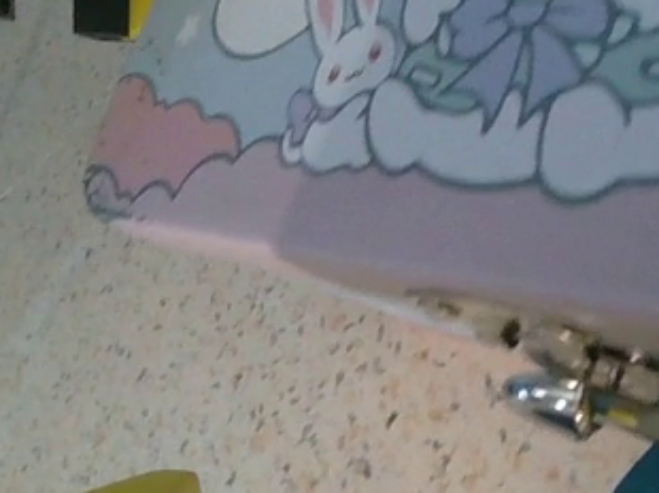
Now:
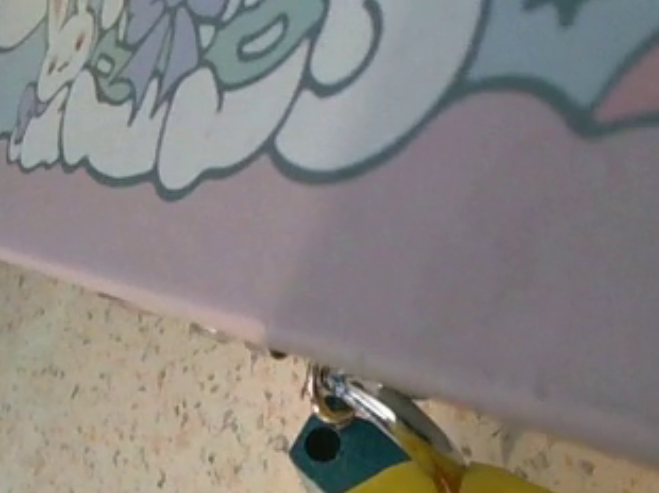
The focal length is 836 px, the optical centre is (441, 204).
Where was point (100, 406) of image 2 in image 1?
[170, 395]
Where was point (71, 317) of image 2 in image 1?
[142, 300]
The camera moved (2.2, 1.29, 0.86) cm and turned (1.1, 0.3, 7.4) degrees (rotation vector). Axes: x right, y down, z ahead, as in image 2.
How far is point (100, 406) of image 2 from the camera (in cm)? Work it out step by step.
Match in image 1: (170, 395)
Lens distortion: small
Without the rotation = (170, 395) rotated by (-1.1, -0.3, -7.4) degrees = (192, 446)
Shift in x = 192 − 100 = 92 px
Pixels from centre = 192 − 441 = -249 px
Depth = (focal length × move right − pixels from centre × move ahead) ÷ shift = (836 × 2.2 − (-249) × 0.86) ÷ 92 = (1839.2 − (-214.14)) ÷ 92 = 2053.34 ÷ 92 = 22.3 cm
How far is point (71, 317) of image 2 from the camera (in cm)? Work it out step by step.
Match in image 1: (142, 300)
Lens distortion: small
Without the rotation = (142, 300) rotated by (-1.1, -0.3, -7.4) degrees = (152, 355)
Shift in x = 152 − 71 = 81 px
Pixels from centre = 152 − 441 = -289 px
Depth = (focal length × move right − pixels from centre × move ahead) ÷ shift = (836 × 2.2 − (-289) × 0.86) ÷ 81 = (1839.2 − (-248.54)) ÷ 81 = 2087.74 ÷ 81 = 25.8 cm
